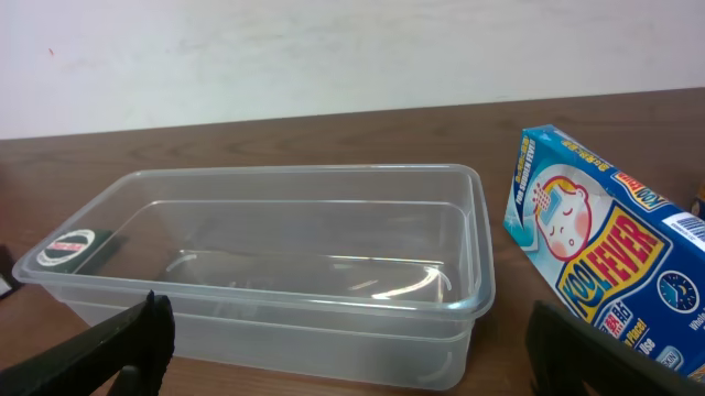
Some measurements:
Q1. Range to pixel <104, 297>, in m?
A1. Pixel <104, 297> sits about 0.231 m away.

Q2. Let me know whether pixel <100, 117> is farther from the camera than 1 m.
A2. no

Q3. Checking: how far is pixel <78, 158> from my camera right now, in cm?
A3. Roughly 63.3 cm.

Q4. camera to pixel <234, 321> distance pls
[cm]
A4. 21.9 cm or so.

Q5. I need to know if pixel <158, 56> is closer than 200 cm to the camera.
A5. yes

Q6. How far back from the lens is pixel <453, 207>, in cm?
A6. Depth: 27.1 cm.

